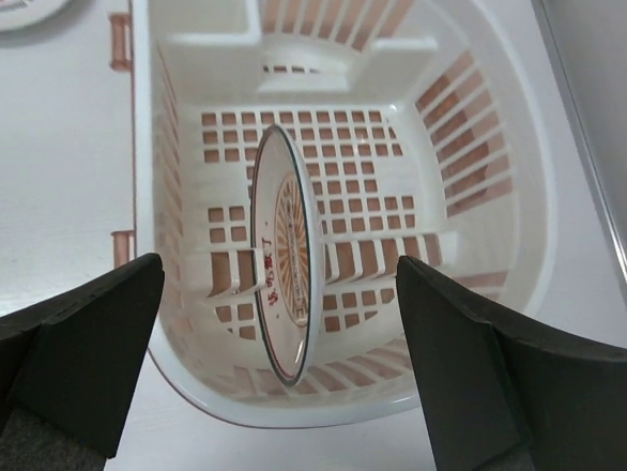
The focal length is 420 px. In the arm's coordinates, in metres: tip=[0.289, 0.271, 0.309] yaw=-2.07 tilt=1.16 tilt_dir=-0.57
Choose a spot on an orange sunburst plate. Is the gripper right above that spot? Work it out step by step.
Orange sunburst plate: at (290, 247)
Where the gripper would land: (247, 309)
Offset right in the picture ≈ 0.030 m
Offset up in the picture ≈ 0.044 m
Picture right, in the arm's axes = (cos(yaw), sin(yaw)) = (cos(-2.07), sin(-2.07)) = (-0.479, -0.878)
Picture up, in the arm's axes = (-sin(yaw), cos(yaw)) = (0.878, -0.479)
Move = offset right × picture right + offset up × picture up = 0.030 × (-0.479, -0.878) + 0.044 × (0.878, -0.479) = (0.024, -0.047) m
Goal = tip + move = (0.289, 0.271) + (0.024, -0.047) = (0.313, 0.224) m
Length of the move = √(0.024² + (-0.047)²) = 0.053 m
Lined up (within 0.02 m)? 0.053 ≥ 0.02, so no
